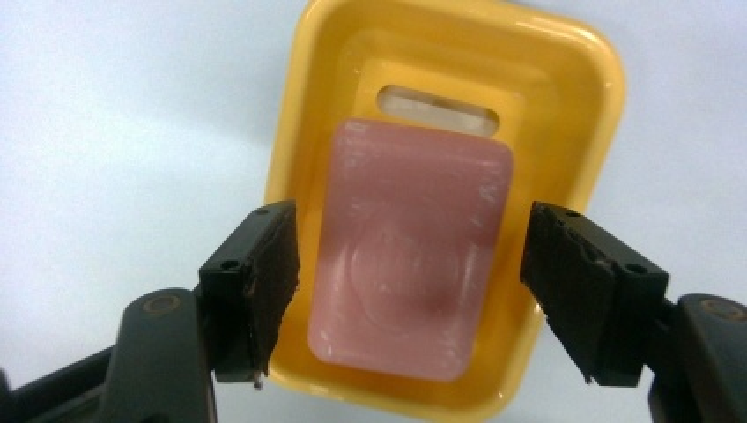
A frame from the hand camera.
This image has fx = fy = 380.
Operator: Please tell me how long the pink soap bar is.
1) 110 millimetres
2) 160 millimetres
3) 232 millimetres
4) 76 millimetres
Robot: 4
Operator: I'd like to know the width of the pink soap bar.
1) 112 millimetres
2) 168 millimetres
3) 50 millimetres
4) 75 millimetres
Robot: 3
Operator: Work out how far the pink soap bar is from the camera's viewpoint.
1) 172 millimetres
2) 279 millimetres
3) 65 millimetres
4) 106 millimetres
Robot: 4
